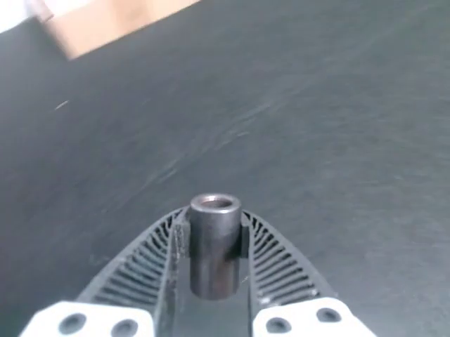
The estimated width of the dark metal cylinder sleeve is 0.02 m.
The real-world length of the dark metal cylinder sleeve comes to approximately 0.04 m.
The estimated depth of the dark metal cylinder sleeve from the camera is 0.12 m.
